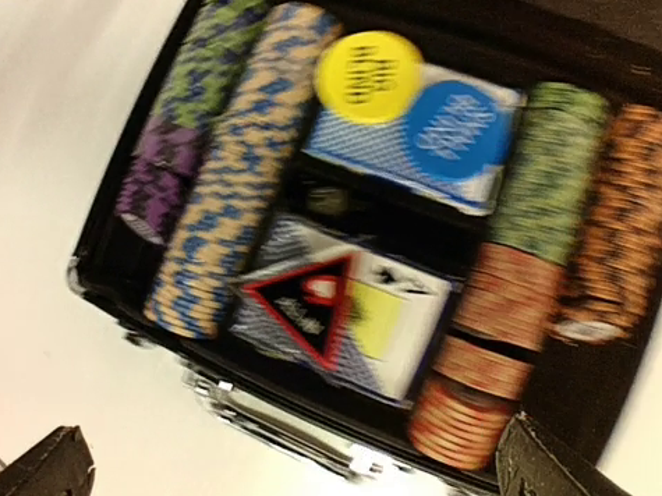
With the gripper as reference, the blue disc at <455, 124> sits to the right.
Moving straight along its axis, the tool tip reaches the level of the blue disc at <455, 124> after 6 inches.
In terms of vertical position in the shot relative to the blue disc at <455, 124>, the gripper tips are further down.
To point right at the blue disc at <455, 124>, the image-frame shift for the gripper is up.
